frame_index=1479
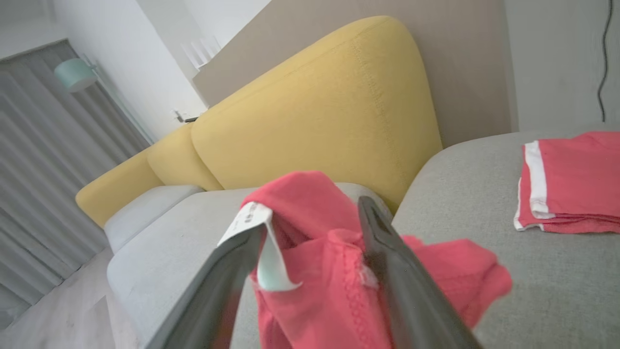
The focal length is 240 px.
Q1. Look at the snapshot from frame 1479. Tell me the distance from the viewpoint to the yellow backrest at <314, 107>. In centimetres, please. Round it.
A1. approx. 61 cm

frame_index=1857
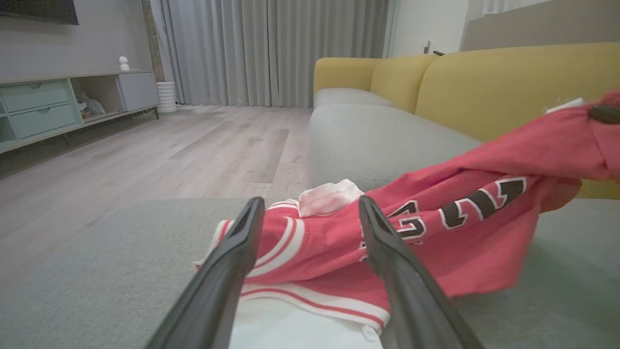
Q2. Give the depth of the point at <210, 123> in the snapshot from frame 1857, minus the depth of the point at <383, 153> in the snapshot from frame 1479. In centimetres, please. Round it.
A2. 182 cm

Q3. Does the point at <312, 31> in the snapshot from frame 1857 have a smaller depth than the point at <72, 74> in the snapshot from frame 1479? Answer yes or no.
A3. no

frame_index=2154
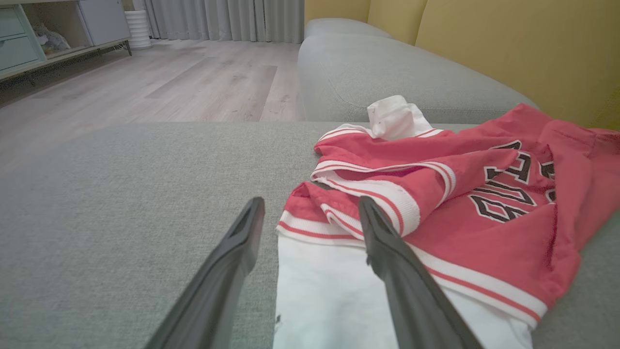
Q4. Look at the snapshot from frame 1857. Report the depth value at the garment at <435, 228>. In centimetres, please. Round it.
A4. approx. 19 cm

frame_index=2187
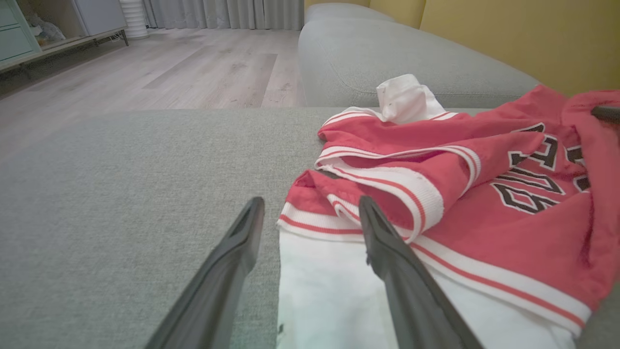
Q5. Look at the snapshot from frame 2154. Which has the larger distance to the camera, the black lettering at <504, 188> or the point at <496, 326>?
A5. the black lettering at <504, 188>

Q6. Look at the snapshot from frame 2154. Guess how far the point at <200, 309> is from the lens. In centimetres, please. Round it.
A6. approx. 6 cm

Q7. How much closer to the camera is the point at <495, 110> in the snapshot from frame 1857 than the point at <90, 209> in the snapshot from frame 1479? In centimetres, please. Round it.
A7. 111 cm

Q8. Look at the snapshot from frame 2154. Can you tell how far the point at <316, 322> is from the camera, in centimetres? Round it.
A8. approx. 12 cm

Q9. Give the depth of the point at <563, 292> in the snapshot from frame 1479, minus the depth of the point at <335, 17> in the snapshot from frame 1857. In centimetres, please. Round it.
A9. -284 cm

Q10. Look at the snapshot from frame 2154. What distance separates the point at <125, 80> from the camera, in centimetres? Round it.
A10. approx. 161 cm

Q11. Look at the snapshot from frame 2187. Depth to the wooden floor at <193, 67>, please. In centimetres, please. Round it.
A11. approx. 166 cm

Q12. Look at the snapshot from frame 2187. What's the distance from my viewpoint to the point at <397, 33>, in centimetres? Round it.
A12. approx. 87 cm

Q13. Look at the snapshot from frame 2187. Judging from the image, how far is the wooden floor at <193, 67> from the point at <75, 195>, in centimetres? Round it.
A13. approx. 182 cm

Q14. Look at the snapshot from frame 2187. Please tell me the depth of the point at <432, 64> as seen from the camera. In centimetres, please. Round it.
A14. approx. 55 cm

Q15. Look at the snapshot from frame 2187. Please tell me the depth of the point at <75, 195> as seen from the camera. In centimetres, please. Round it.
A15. approx. 18 cm

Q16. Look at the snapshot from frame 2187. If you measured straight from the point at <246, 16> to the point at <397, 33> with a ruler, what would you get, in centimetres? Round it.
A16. approx. 283 cm

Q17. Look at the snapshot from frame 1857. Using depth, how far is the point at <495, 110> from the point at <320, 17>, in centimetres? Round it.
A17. approx. 296 cm

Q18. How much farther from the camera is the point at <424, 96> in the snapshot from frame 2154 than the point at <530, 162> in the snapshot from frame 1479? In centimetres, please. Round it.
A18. 23 cm

